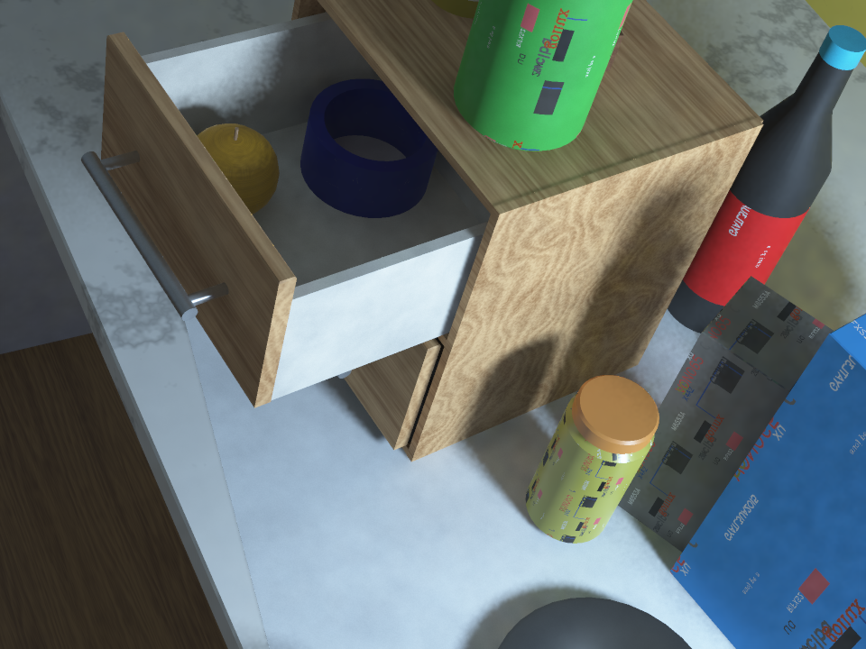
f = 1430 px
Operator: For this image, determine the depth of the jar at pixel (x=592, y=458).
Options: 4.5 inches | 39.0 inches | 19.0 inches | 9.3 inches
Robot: 39.0 inches
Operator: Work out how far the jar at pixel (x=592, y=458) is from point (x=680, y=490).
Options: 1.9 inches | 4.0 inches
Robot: 4.0 inches
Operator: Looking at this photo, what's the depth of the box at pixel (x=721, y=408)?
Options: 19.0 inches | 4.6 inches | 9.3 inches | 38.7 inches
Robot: 38.7 inches
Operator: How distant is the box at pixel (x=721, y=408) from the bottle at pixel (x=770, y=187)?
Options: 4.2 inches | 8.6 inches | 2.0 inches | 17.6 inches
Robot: 8.6 inches
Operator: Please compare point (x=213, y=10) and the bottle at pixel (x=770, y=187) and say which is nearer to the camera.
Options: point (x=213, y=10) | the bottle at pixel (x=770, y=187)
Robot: the bottle at pixel (x=770, y=187)
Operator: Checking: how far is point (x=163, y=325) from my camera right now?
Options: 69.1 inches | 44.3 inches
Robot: 44.3 inches
